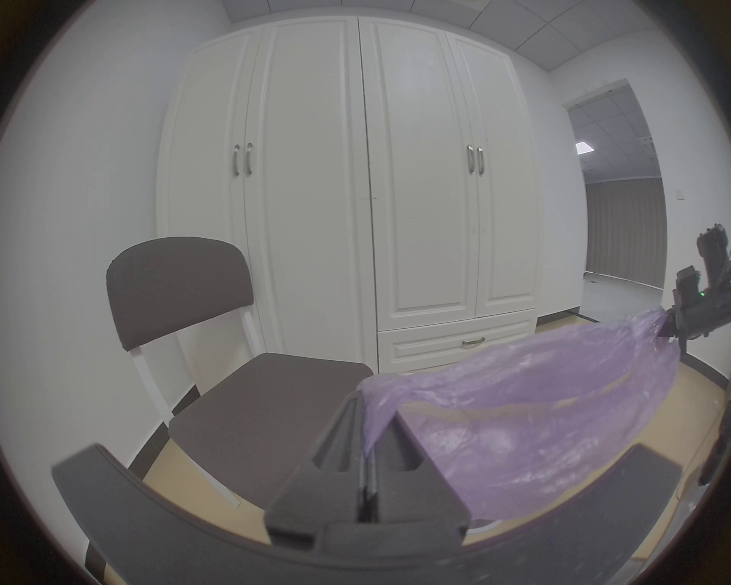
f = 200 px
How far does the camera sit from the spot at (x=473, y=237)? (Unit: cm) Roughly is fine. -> 65 cm
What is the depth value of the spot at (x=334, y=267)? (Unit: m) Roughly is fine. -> 0.61 m
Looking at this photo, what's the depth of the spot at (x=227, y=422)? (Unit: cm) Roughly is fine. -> 29 cm
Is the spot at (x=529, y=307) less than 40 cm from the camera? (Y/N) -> N
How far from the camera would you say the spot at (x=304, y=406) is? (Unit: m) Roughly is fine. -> 0.35 m
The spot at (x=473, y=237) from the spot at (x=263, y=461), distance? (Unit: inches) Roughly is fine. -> 32 in
